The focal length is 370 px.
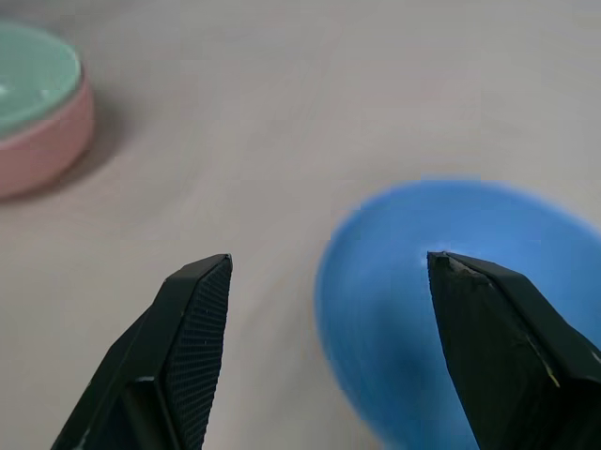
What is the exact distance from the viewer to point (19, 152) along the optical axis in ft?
0.66

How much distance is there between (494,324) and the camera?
0.227 feet

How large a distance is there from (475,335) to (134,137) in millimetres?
281

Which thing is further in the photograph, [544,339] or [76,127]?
[76,127]

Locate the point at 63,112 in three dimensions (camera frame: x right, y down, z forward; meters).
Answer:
(-0.133, -0.065, 0.211)

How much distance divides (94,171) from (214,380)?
232mm

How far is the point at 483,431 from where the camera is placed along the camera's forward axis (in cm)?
7.1

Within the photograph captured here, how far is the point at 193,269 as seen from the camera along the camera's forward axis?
0.09m

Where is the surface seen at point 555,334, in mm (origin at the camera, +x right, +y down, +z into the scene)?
(43, 18, 61)

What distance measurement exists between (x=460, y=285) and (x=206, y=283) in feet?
0.19

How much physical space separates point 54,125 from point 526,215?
25.8cm

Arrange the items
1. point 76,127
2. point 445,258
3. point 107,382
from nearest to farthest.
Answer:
point 107,382 < point 445,258 < point 76,127

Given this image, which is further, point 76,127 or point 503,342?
point 76,127

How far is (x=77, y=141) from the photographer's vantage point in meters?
0.23

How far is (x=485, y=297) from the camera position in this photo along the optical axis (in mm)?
72

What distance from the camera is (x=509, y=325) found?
0.214 feet

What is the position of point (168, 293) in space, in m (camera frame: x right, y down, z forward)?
(-0.025, 0.014, 0.073)

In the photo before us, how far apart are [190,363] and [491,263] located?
67 millimetres

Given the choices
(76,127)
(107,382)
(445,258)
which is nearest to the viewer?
(107,382)

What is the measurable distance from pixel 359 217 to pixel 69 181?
0.21m

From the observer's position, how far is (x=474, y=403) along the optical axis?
0.247 ft

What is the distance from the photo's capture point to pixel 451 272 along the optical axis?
0.295ft

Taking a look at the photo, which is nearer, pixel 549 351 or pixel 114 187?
pixel 549 351
